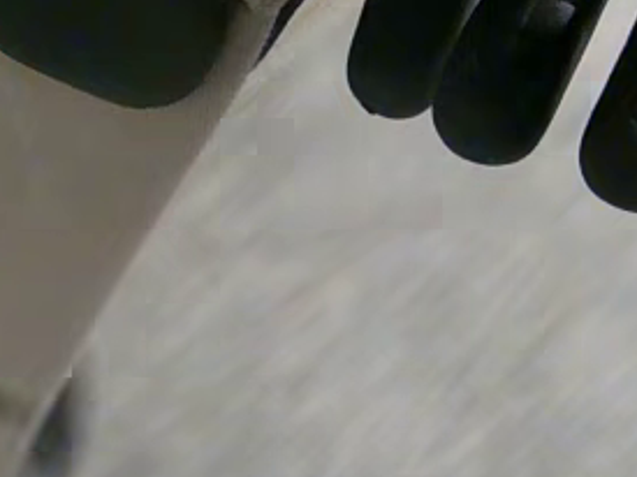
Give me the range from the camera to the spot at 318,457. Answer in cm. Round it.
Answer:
The spot at 318,457 sits 61 cm from the camera.
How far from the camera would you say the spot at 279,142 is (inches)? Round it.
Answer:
In camera coordinates, the spot at 279,142 has a depth of 26 in.
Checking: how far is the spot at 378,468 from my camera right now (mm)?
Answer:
Seen from the camera, the spot at 378,468 lies at a depth of 612 mm.
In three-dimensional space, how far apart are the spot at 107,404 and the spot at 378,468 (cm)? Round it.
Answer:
In the real scene, the spot at 107,404 and the spot at 378,468 are separated by 18 cm, point to point.
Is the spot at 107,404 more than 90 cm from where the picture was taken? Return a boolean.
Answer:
False
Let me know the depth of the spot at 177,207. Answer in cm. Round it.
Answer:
From the lens, the spot at 177,207 is about 65 cm away.
